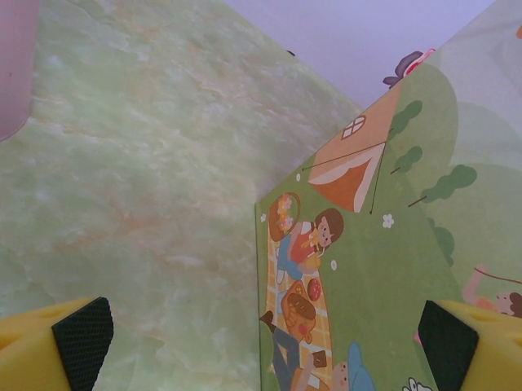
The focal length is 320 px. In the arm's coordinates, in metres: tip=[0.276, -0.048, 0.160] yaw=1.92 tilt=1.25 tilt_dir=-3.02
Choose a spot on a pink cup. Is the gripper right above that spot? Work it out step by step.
Pink cup: pixel (19, 14)
Going straight down, the gripper lands at: (127, 368)
Error right in the image ~ -0.118 m
Error up in the image ~ 0.135 m
Image right, in the arm's axes = (cos(yaw), sin(yaw)) = (cos(1.92), sin(1.92)) = (-0.342, 0.940)
Image up, in the arm's axes = (-sin(yaw), cos(yaw)) = (-0.940, -0.342)
Move = error right * image right + error up * image up = -0.118 * (-0.342, 0.940) + 0.135 * (-0.940, -0.342) = (-0.087, -0.157) m
Target = tip + move = (0.276, -0.048) + (-0.087, -0.157) = (0.189, -0.205) m
Length of the move = sqrt((-0.087)**2 + (-0.157)**2) = 0.179 m
Lined up (within 0.02 m)? 0.179 >= 0.02, so no
